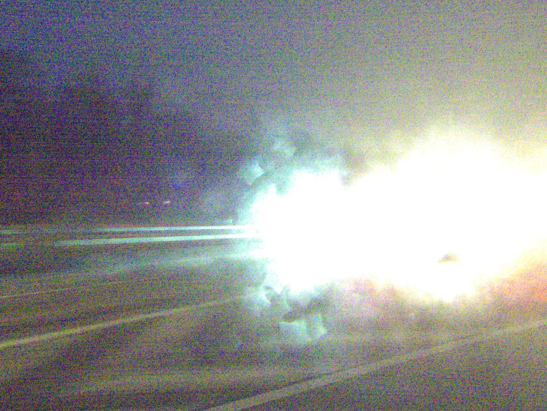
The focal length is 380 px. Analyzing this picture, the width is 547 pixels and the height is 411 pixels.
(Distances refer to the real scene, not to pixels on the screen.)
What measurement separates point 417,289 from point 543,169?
7513 mm

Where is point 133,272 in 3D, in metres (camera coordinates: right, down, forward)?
(-3.99, 1.82, 10.66)

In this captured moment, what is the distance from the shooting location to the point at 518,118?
1048cm

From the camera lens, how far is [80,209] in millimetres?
34721

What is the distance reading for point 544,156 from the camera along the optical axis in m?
10.2

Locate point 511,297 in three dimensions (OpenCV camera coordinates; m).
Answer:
(3.97, 1.48, 6.70)

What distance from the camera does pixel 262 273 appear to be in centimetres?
1003

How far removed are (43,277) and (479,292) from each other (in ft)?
33.1

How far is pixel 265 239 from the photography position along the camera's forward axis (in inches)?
830

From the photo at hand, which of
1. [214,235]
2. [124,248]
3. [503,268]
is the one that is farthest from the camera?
[214,235]

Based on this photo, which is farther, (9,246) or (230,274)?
(9,246)

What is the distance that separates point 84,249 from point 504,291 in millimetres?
12525

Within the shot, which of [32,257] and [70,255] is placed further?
[70,255]

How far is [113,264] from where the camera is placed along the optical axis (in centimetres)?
1239

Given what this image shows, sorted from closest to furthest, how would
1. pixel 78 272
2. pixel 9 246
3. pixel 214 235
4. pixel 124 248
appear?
pixel 78 272
pixel 9 246
pixel 124 248
pixel 214 235

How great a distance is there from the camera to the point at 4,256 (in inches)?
451

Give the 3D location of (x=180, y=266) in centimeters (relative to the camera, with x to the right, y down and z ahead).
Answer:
(-297, 186, 1204)

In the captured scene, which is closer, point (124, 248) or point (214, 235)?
point (124, 248)

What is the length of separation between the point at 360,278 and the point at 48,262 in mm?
10328

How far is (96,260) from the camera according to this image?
1374cm

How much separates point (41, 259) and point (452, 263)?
13.0 meters

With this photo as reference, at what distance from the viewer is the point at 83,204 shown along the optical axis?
35083 millimetres

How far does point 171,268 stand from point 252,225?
12.1 m
